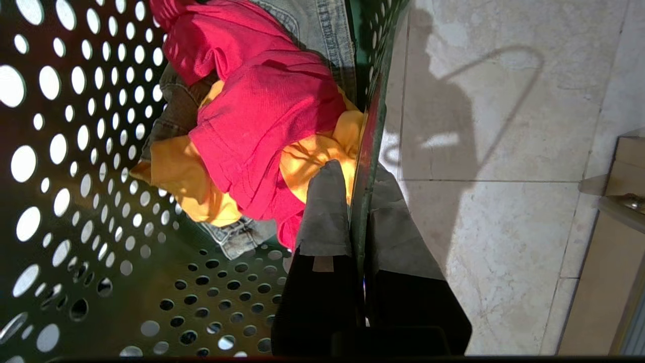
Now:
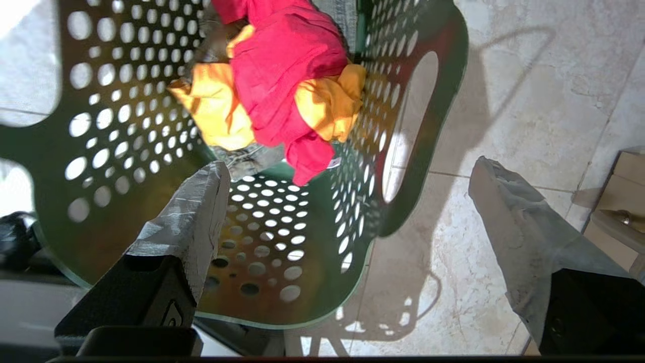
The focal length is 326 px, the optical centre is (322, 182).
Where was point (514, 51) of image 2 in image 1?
[496, 60]
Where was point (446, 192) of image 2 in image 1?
[453, 197]
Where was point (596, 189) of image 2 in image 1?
[602, 176]
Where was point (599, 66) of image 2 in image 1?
[581, 61]
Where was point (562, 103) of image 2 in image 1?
[551, 100]
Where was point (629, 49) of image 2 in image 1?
[607, 41]
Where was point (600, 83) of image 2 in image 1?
[585, 76]
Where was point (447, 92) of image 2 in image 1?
moved
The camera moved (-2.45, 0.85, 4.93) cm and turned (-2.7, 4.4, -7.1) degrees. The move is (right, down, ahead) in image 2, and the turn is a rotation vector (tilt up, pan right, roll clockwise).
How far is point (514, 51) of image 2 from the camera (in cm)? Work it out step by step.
In image 1: (496, 60)
Lens distortion: small
With the camera's turn undone = (496, 60) rotated by (2.7, -4.4, 7.1) degrees = (482, 68)
Disparity in x = 482 - 514 = -32 px
Pixels from centre = 482 - 322 = 160 px
Depth = (focal length · move right - pixels from centre · move ahead) / disparity = (326 · (-2.45) - 160 · 4.93) / (-32) = (-798.7 - 788.8) / (-32) = -1587.5 / (-32) = 49.6 cm
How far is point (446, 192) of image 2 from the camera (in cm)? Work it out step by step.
In image 1: (453, 197)
Lens distortion: small
With the camera's turn undone = (453, 197) rotated by (2.7, -4.4, 7.1) degrees = (423, 196)
Disparity in x = 423 - 446 = -23 px
Pixels from centre = 423 - 322 = 101 px
Depth = (focal length · move right - pixels from centre · move ahead) / disparity = (326 · (-2.45) - 101 · 4.93) / (-23) = (-798.7 - 497.93) / (-23) = -1296.63 / (-23) = 56.4 cm
